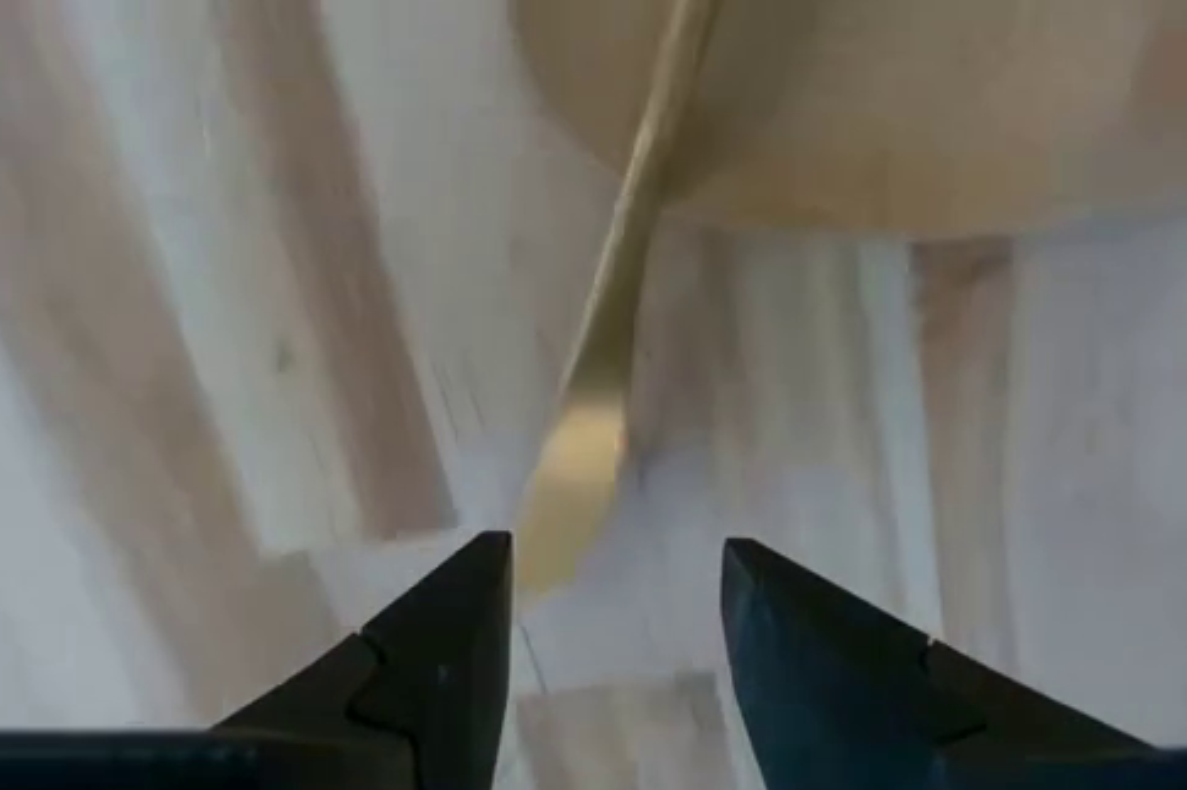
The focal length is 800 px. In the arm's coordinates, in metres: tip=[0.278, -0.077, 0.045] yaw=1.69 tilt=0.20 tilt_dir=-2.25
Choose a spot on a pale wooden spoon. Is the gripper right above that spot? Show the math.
Pale wooden spoon: pixel (598, 417)
Going straight down, the gripper lands at: (626, 498)
Gap right in the image ≈ -0.006 m
Gap up in the image ≈ 0.017 m
Image right, in the arm's axes = (cos(yaw), sin(yaw)) = (cos(1.69), sin(1.69)) = (-0.119, 0.993)
Image up, in the arm's axes = (-sin(yaw), cos(yaw)) = (-0.993, -0.119)
Move = gap right × image right + gap up × image up = -0.006 × (-0.119, 0.993) + 0.017 × (-0.993, -0.119) = (-0.016, -0.008) m
Target = tip + move = (0.278, -0.077) + (-0.016, -0.008) = (0.262, -0.085) m
Distance to move = √((-0.016)² + (-0.008)²) = 0.018 m
Lined up (within 0.02 m)? 0.018 < 0.02, so yes
